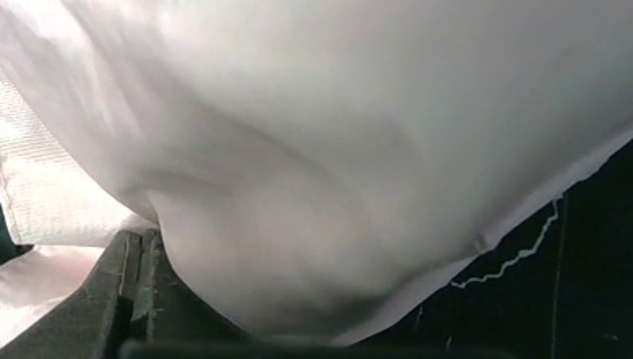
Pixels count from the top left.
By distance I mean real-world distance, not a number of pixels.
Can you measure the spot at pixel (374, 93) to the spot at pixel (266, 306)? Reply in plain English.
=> The distance is about 4.6 cm.
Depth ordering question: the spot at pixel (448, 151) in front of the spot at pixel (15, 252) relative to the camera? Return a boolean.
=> true
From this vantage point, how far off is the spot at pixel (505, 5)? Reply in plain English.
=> Its depth is about 10.2 cm.
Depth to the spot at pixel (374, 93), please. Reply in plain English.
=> Somewhere near 11.0 cm.
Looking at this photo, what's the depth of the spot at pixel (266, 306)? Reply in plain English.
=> Estimated at 13.1 cm.
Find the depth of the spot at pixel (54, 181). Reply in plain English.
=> The spot at pixel (54, 181) sits about 16.6 cm away.
